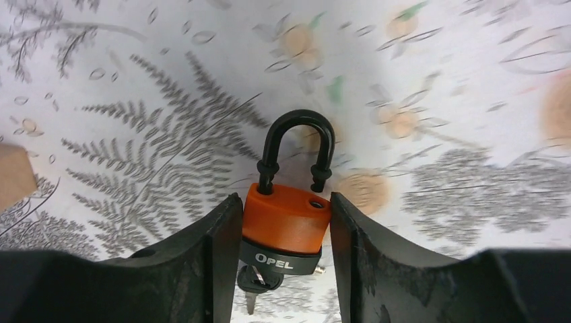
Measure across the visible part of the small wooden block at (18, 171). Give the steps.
Physical size ~ 3.3 cm
Opposite edges: (18, 147), (18, 201)
Size in pixels = 201 - 147 = 54 px
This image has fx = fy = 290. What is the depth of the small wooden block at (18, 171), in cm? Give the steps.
Depth = focal length * physical size / size in pixels = 290 * 3.3 / 54 = 17.7 cm
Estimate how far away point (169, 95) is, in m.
0.143
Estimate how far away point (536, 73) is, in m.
0.117
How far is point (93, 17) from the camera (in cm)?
13.0
